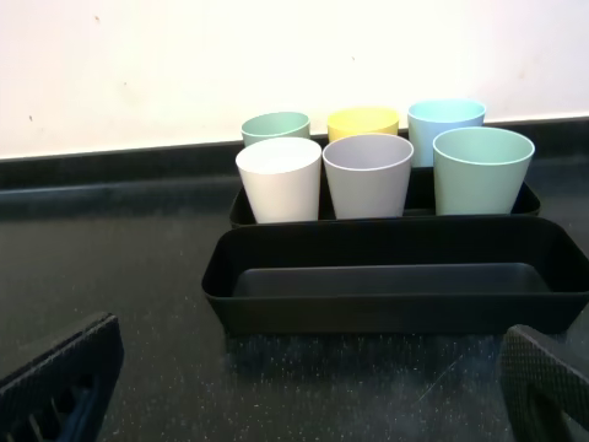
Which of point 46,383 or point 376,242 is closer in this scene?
point 46,383

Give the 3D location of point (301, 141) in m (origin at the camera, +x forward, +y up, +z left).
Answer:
(0.372, 0.074, -0.006)

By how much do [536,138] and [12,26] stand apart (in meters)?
0.623

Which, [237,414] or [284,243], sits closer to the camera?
[237,414]

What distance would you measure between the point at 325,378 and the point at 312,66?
12.91 inches

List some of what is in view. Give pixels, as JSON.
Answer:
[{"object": "black tray", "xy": [403, 292]}]

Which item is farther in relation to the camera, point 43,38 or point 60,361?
point 43,38

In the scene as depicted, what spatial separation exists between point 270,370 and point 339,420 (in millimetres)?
58

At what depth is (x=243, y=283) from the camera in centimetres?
34.0

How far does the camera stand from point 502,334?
0.267 m

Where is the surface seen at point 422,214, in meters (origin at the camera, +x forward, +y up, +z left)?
(0.378, 0.006, -0.122)

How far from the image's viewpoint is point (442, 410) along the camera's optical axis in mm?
229

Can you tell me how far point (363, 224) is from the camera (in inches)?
12.59

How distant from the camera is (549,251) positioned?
29.3cm

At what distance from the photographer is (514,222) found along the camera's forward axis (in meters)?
0.297

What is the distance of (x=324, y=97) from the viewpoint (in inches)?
18.01

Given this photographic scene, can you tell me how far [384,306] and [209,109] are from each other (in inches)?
13.44

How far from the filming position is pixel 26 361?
0.077 metres
